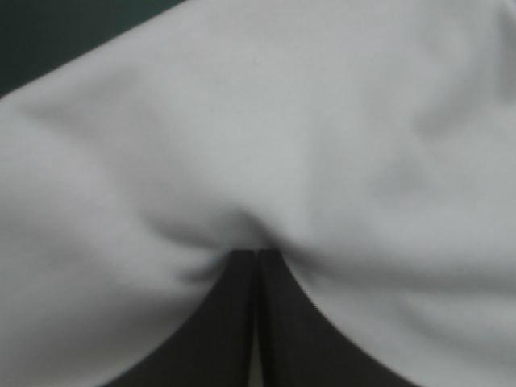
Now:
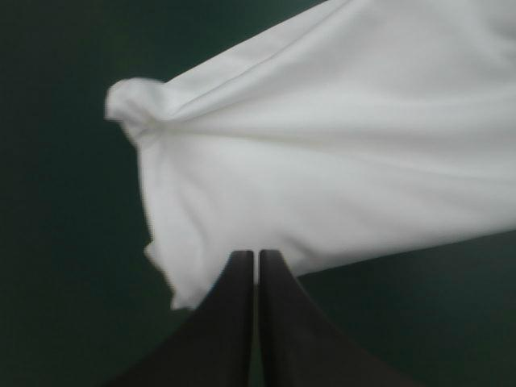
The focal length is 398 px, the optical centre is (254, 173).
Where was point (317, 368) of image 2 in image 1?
on the gripper
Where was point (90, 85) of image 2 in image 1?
out of view
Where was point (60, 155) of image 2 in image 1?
out of view
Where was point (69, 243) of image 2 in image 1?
out of view
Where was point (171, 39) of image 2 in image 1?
out of view
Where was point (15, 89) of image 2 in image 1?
out of view
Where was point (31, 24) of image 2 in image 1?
out of view
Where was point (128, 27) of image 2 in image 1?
out of view
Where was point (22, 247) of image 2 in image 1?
out of view
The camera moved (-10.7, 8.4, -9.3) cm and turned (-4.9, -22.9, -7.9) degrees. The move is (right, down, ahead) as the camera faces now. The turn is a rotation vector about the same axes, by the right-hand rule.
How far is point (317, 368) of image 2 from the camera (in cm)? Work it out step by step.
Match in image 1: it moves with the camera, so can't triangulate
Depth ≈ 6.2 cm
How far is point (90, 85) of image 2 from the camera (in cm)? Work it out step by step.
Match in image 1: out of view, so can't triangulate
Depth ≈ 28.0 cm
